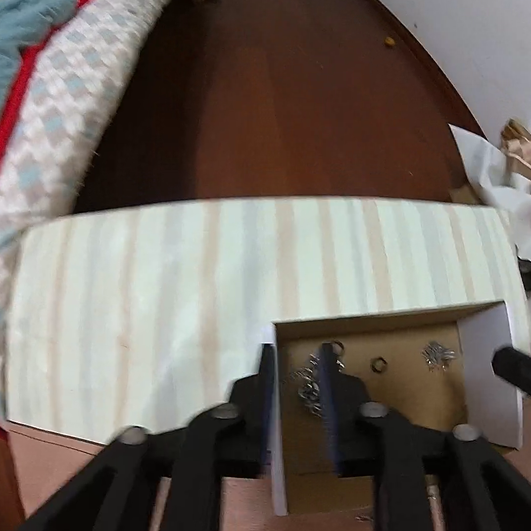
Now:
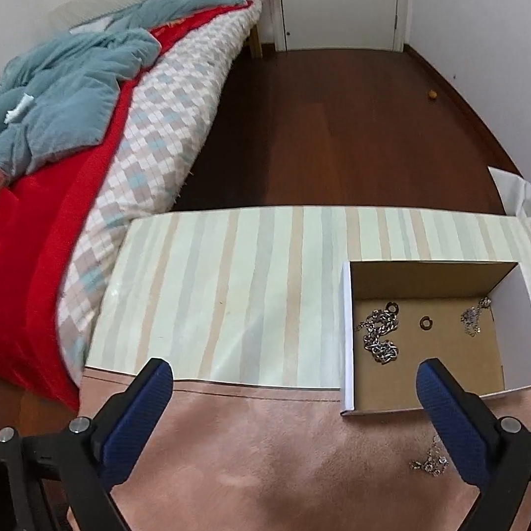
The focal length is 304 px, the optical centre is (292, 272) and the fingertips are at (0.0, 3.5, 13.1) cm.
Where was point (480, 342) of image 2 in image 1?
[443, 380]
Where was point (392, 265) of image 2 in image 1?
[334, 320]
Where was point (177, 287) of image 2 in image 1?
[76, 324]
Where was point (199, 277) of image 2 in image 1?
[97, 311]
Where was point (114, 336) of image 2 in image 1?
[25, 386]
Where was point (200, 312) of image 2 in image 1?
[104, 359]
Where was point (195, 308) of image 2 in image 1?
[98, 353]
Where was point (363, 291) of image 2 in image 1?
[296, 336]
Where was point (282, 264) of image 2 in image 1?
[192, 294]
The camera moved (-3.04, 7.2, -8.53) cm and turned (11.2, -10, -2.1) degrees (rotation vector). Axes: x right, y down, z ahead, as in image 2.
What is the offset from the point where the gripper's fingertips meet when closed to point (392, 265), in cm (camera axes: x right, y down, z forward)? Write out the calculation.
Same point in image 1: (334, 320)
Lens distortion: small
Without the rotation = (334, 320) rotated by (-11.2, 10, 2.1) degrees = (391, 390)
Shift in y = 390 - 265 = 125 px
Pixels from centre = 390 - 272 = 118 px
Depth = (focal length * move down - pixels from centre * move ahead) / shift = (304 * 7.2 - 118 * (-8.53)) / 125 = (2188.8 - (-1006.54)) / 125 = 3195.34 / 125 = 25.6 cm
Right of the camera ~ 8.8 cm
Down from the camera ~ -0.6 cm
Offset = (right, down, depth) - fingertips = (8.8, -0.6, 25.6) - (0.0, 3.5, 13.1) = (8.8, -4.1, 12.5) cm
Would the fingertips close on that exact spot? no
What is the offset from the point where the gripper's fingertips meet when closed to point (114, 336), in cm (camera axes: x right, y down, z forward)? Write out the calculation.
Same point in image 1: (25, 386)
Lens distortion: too large to triangulate
Estimated depth ~ 30.1 cm
Right of the camera ~ -20.5 cm
Down from the camera ~ 7.4 cm
Offset = (right, down, depth) - fingertips = (-20.5, 7.4, 30.1) - (0.0, 3.5, 13.1) = (-20.5, 3.9, 17.0) cm
Would the fingertips close on that exact spot? no
